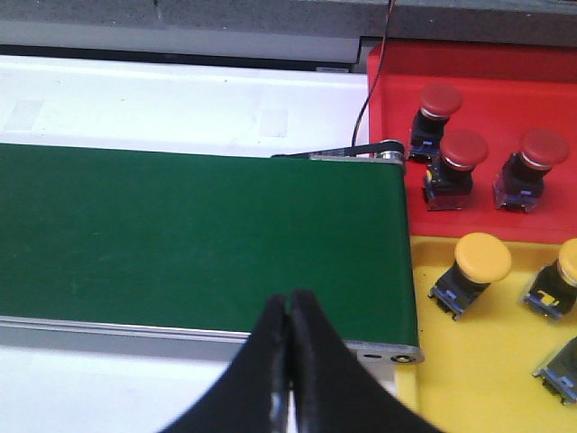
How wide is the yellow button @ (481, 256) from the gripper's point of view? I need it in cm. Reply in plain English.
The true width of the yellow button @ (481, 256) is 4 centimeters.
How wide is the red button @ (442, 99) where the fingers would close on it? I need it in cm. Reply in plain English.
The red button @ (442, 99) is approximately 4 centimeters in width.
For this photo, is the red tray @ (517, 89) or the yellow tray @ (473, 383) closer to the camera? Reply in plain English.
Of the red tray @ (517, 89) and the yellow tray @ (473, 383), the lower depth value goes to the yellow tray.
